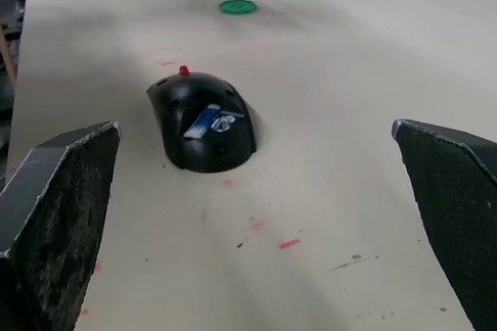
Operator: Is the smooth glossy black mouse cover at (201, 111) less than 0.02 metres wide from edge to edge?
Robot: No
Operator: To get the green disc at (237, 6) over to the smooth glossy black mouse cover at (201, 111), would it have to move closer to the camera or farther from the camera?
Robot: Closer
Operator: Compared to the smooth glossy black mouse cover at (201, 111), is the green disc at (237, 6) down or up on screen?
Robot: Up
